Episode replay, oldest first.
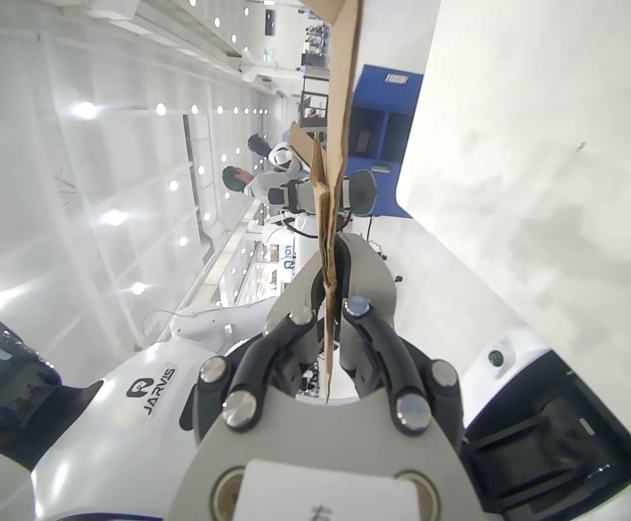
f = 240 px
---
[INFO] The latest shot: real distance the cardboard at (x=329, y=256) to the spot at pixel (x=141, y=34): 5.6 m
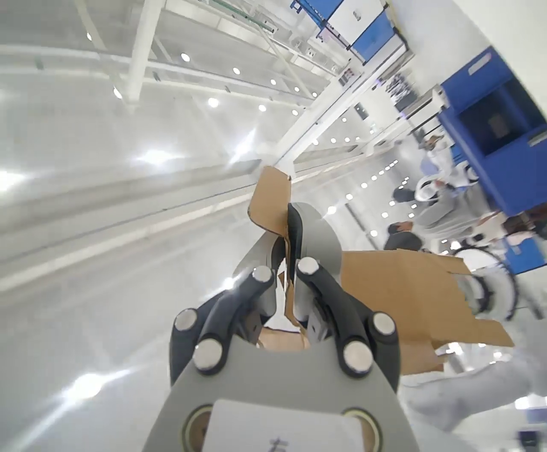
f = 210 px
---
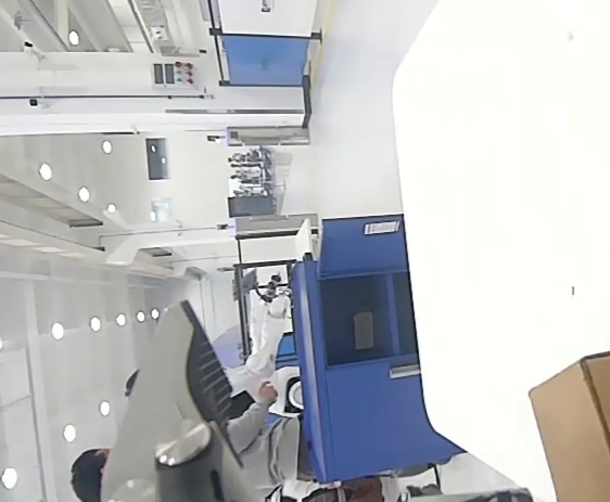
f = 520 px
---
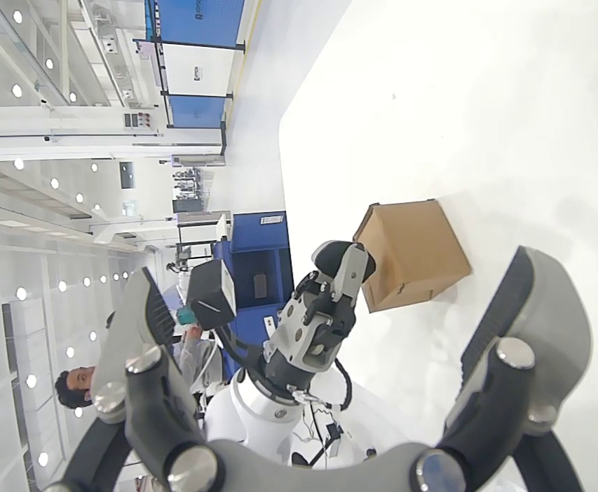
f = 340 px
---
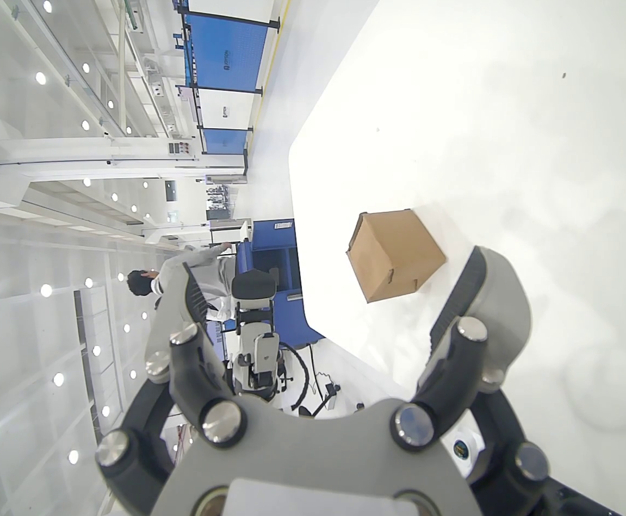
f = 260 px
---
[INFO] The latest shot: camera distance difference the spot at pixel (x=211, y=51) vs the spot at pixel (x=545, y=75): 3.1 m
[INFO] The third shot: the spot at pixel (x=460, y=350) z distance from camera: 0.7 m
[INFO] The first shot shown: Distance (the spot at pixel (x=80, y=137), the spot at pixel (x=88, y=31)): 1.4 m
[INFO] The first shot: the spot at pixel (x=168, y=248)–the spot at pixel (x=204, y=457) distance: 5.3 m
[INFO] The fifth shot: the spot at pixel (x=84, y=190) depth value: 4.3 m
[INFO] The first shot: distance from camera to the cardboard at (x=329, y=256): 0.1 m
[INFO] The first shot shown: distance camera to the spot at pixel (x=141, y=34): 3.4 m
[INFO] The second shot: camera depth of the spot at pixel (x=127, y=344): 2.4 m
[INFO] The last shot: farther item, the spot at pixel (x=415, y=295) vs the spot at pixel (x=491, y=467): the spot at pixel (x=415, y=295)
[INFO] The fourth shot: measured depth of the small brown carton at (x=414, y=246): 0.3 m
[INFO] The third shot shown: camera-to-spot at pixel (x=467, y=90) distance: 0.6 m
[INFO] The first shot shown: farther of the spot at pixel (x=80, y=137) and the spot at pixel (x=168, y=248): the spot at pixel (x=168, y=248)
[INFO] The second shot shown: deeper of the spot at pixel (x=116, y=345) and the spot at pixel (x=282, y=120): the spot at pixel (x=282, y=120)
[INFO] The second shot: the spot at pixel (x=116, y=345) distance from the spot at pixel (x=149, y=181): 2.5 m
